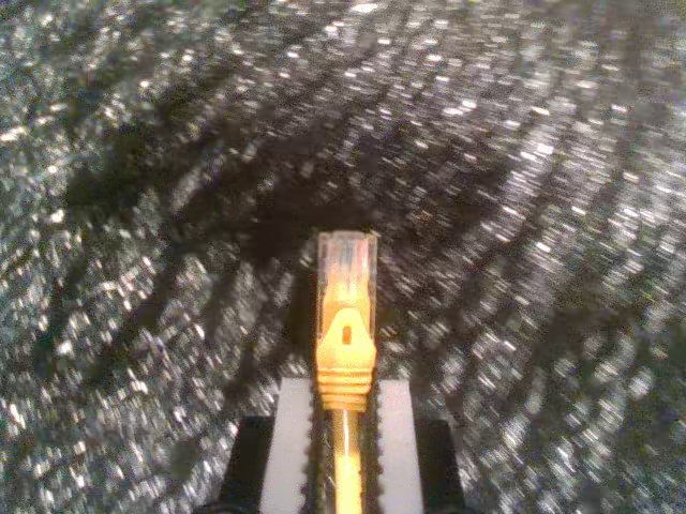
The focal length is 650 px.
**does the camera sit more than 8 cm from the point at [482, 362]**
yes

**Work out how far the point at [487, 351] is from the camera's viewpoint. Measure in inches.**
~6.5 in

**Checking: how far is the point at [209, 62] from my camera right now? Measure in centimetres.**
~12.5 cm

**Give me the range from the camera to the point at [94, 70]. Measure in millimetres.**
~122 mm

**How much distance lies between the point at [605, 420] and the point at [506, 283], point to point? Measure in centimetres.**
~5.6 cm

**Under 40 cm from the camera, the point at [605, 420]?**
yes

